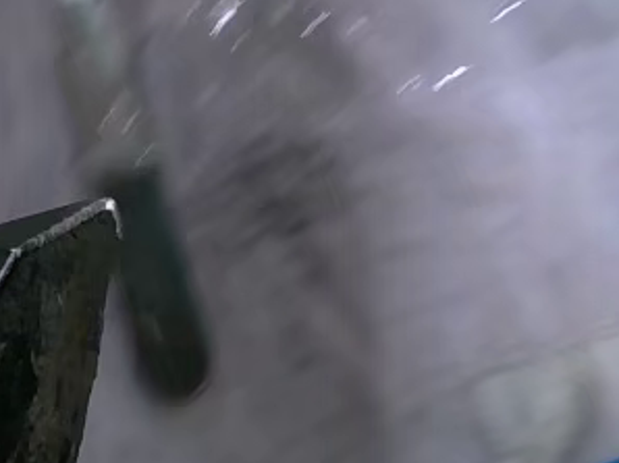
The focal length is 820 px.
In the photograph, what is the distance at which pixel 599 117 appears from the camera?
129mm

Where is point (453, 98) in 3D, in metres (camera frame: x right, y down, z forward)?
(0.024, -0.022, 0.133)

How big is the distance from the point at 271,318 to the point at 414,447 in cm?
2.6

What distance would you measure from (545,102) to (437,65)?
0.019 m

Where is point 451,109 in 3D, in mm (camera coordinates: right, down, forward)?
(23, -20, 132)

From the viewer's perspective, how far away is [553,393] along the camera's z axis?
0.109 metres

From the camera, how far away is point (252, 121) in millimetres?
132

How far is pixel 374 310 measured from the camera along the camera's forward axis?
0.116m

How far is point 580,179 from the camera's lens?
12.4 cm

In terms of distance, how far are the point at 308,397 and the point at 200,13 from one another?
73mm

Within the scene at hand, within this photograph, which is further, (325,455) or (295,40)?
(295,40)

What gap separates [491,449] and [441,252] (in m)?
0.029

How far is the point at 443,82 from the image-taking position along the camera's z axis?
0.444 feet

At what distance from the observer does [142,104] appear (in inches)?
5.30

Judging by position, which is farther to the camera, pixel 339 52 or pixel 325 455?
pixel 339 52

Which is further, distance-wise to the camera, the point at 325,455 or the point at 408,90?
the point at 408,90

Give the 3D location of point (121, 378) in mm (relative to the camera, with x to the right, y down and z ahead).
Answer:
(-26, 20, 112)

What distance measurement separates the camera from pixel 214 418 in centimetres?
10.9

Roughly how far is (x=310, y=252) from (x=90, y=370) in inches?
1.59

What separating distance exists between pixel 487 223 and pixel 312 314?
30 mm

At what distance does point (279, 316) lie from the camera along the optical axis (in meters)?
0.116
